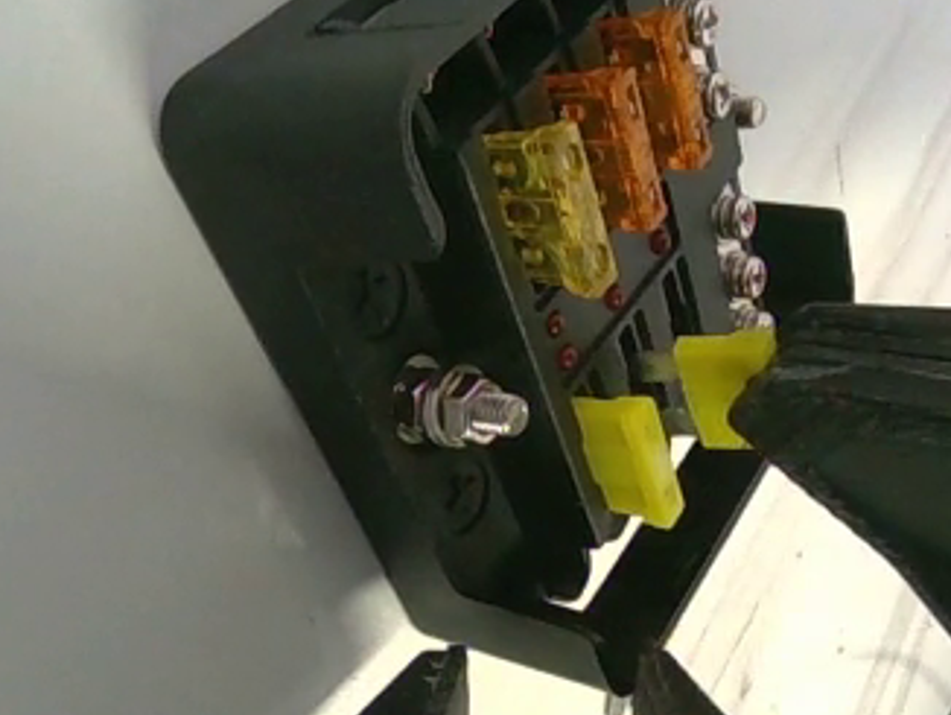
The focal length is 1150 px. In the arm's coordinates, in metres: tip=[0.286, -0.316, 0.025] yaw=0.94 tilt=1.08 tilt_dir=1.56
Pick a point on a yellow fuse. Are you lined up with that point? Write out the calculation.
Yellow fuse: pixel (544, 182)
Spot straight below the gripper: (499, 662)
Gap right in the image ~ -0.008 m (as if seen from straight overhead; perspective puts the point's pixel right of the landing spot)
Gap up in the image ~ 0.061 m
Image right, in the arm's axes = (cos(yaw), sin(yaw)) = (cos(0.94), sin(0.94)) = (0.590, 0.808)
Image up, in the arm's axes = (-sin(yaw), cos(yaw)) = (-0.808, 0.590)
Move = gap right * image right + gap up * image up = -0.008 * (0.590, 0.808) + 0.061 * (-0.808, 0.590) = (-0.054, 0.030) m
Target = tip + move = (0.286, -0.316) + (-0.054, 0.030) = (0.232, -0.286) m
Length of the move = sqrt((-0.054)**2 + 0.030**2) = 0.062 m
Lined up (within 0.02 m)? 0.062 >= 0.02, so no
